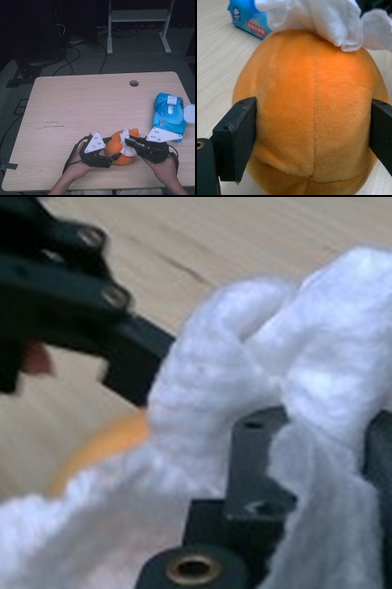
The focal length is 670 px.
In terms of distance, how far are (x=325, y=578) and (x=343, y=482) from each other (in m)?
0.01

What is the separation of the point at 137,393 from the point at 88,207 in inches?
14.58

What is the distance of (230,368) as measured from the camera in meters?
0.11

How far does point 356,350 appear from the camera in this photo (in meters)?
0.10

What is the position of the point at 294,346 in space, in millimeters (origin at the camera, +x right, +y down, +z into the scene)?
(17, -8, 111)

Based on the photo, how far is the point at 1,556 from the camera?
0.319 ft

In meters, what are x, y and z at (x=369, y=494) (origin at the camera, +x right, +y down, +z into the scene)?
(0.023, 0.013, 0.086)

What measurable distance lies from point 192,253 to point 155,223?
2.31 inches

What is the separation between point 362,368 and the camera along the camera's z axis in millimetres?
100

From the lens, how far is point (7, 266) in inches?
6.86

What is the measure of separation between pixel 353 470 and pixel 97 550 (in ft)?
0.13

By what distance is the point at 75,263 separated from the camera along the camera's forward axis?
0.628 ft

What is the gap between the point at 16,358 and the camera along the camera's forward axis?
0.19 m

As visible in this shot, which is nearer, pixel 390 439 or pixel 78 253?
pixel 390 439

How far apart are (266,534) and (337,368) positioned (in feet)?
0.12

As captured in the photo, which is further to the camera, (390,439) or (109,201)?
(109,201)

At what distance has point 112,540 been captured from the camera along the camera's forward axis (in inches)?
4.09

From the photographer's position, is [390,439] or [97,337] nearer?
[390,439]

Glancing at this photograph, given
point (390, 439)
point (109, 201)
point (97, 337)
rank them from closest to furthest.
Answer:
point (390, 439) < point (97, 337) < point (109, 201)

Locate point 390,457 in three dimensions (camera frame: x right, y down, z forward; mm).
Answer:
(26, 9, 87)

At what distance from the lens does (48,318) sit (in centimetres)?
17.5

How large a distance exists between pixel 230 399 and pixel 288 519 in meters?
0.03

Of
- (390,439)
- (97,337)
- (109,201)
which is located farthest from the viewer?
(109,201)
